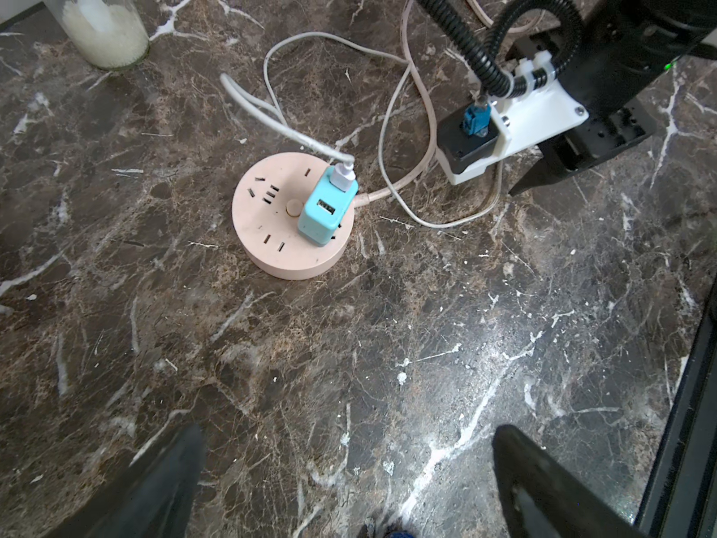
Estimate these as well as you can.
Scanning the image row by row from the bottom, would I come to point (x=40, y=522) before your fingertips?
Yep.
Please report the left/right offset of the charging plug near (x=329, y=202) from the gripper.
1.1 cm to the left.
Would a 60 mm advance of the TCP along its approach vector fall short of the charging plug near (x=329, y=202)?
Yep.
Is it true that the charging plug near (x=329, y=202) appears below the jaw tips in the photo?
Nope.
